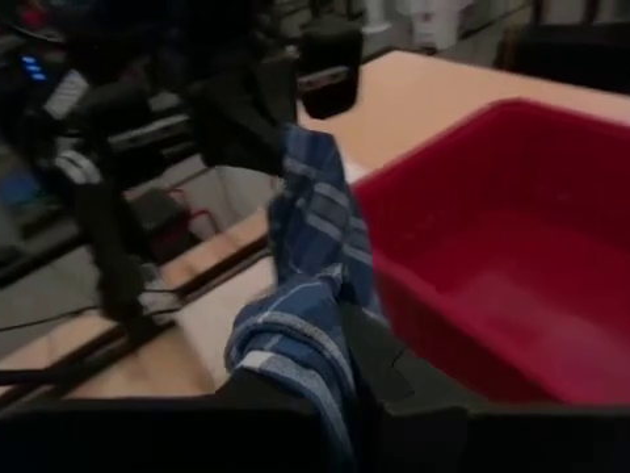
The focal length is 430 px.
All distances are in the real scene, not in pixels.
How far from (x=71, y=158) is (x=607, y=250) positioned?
0.814 meters

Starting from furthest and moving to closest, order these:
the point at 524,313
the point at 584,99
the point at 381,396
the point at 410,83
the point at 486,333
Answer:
the point at 410,83, the point at 584,99, the point at 524,313, the point at 486,333, the point at 381,396

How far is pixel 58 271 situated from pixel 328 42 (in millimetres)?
1007

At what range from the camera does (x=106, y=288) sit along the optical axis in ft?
2.214

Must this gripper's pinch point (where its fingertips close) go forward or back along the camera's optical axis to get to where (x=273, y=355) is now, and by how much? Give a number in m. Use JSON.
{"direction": "back", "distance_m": 0.038}

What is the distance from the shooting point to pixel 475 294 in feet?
2.316

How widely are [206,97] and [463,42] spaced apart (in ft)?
12.683

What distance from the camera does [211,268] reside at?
901 millimetres

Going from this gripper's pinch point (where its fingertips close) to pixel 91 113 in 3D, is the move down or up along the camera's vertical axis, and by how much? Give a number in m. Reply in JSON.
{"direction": "up", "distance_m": 0.089}

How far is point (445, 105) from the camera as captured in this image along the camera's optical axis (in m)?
1.198

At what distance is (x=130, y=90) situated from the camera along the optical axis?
0.790 feet

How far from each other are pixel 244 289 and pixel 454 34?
349.4 centimetres

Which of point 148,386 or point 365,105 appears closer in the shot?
point 148,386

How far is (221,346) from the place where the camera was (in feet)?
2.343

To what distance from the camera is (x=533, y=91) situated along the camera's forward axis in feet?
3.806

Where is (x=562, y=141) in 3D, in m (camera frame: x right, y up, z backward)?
(0.391, 0.151, -0.707)

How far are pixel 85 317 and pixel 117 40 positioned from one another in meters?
0.714

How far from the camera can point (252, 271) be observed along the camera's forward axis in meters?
0.835

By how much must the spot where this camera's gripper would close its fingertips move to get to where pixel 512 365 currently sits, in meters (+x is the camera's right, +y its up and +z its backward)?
(0.175, -0.098, -0.288)

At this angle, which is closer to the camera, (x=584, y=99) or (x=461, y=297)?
(x=461, y=297)

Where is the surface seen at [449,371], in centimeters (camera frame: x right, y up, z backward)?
(16.1, -16.3, -52.7)

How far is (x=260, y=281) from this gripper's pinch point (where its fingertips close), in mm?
709

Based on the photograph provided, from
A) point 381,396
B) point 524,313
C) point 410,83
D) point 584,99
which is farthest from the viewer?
point 410,83

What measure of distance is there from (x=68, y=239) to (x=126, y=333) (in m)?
0.347

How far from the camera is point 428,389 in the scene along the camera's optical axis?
6.2 centimetres

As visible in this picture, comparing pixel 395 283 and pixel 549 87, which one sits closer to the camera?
pixel 395 283

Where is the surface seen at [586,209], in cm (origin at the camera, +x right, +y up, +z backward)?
(43.9, 4.3, -72.7)
